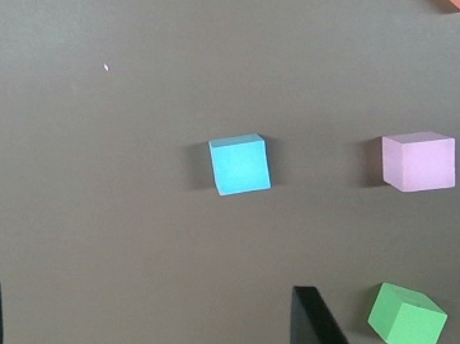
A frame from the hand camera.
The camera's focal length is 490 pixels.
[INFO] fingertips → the small matte light blue cube located at [238, 156]: 42.4 cm
